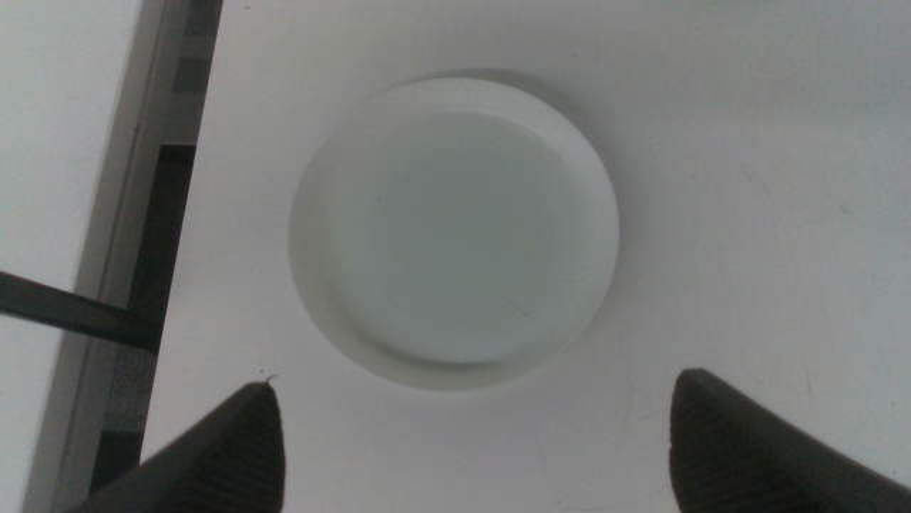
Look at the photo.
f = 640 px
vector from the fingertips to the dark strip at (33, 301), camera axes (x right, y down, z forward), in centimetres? [-20.2, -0.9, 18.0]
